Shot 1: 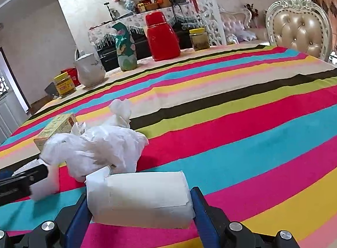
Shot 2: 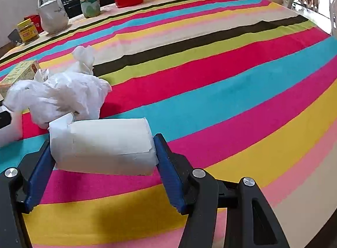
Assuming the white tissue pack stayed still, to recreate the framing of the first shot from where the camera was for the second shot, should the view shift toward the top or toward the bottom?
toward the top
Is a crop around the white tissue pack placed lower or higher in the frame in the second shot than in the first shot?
higher
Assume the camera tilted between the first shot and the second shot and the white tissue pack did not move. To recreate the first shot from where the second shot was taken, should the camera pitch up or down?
up
